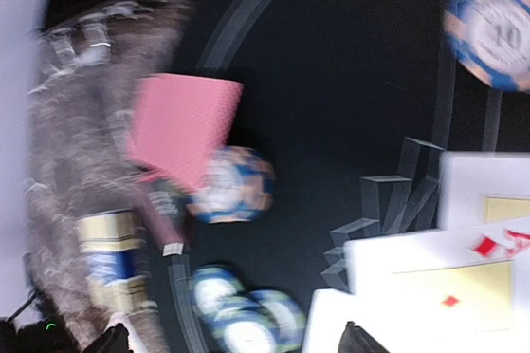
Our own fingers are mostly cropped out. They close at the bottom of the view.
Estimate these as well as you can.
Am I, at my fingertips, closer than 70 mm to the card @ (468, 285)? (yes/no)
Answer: no
